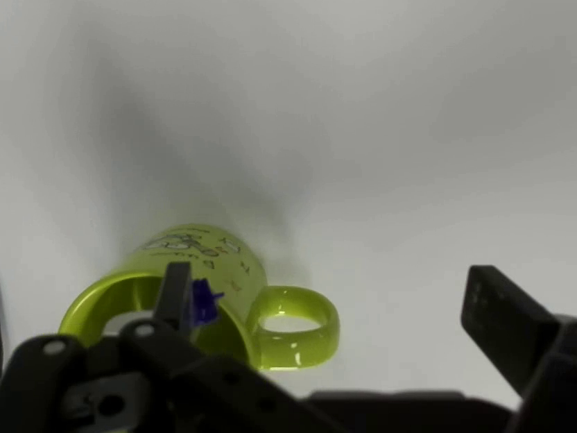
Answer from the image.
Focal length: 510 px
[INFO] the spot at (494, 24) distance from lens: 27.1 centimeters
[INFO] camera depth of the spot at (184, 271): 14.5 centimeters
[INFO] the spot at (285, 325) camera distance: 30.2 centimeters
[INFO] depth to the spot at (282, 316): 29.3 centimeters
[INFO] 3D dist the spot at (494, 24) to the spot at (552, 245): 12.0 centimeters
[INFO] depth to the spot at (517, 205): 28.7 centimeters
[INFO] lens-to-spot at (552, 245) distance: 29.1 centimeters
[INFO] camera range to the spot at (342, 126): 28.2 centimeters
